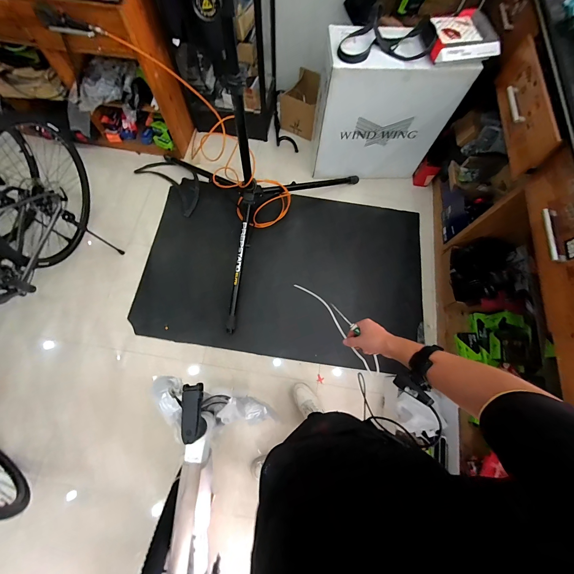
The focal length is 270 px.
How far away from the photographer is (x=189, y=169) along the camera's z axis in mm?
1756

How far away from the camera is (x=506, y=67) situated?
110.0 centimetres

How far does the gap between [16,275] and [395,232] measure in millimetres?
1977

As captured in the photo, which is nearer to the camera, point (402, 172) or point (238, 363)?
point (238, 363)

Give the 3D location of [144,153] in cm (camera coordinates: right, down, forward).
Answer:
(-99.3, -93.0, 185.1)

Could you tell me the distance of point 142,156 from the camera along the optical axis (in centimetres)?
186.5

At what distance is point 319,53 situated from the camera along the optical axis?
1674 mm

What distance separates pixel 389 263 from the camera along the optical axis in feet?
5.392

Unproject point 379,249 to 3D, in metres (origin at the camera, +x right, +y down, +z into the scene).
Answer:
(0.579, -0.232, 1.663)

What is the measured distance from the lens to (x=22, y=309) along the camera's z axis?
143.4 cm

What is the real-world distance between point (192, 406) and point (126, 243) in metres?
1.350

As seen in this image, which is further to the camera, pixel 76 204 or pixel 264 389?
pixel 76 204

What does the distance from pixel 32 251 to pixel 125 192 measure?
26.43 inches

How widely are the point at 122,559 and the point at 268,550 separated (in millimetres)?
1485

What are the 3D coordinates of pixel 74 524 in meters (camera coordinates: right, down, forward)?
(-1.010, 1.129, 1.265)

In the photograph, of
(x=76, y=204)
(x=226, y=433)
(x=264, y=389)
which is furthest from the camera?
(x=76, y=204)

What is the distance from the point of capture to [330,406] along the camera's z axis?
4.384 feet

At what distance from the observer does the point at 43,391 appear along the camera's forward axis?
1.332 m

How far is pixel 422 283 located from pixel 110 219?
1974mm

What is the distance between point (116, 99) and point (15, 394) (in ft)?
5.399

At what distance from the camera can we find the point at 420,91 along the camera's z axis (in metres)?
1.222

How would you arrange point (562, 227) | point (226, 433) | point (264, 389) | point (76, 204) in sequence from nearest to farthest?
1. point (562, 227)
2. point (226, 433)
3. point (264, 389)
4. point (76, 204)
